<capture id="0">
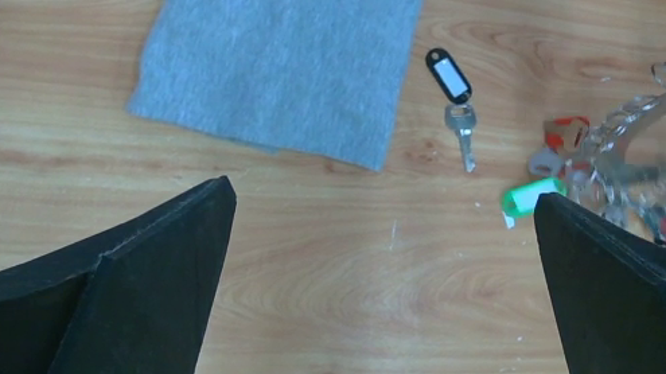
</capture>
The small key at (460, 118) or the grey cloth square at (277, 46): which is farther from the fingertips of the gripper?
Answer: small key
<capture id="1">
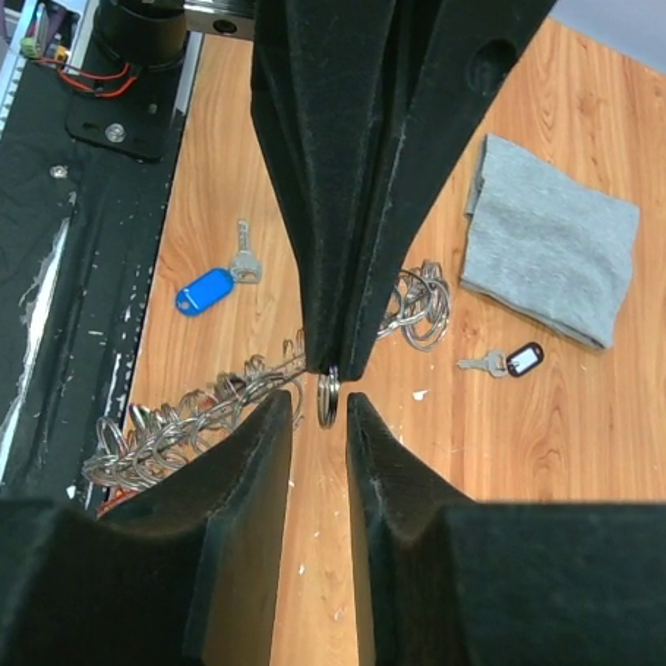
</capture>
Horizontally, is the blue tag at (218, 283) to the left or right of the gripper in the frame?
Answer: left
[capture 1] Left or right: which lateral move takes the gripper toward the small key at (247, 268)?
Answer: left
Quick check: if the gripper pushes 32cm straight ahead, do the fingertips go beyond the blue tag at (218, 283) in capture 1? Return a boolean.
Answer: True
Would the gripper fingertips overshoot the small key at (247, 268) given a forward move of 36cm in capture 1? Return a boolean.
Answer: True
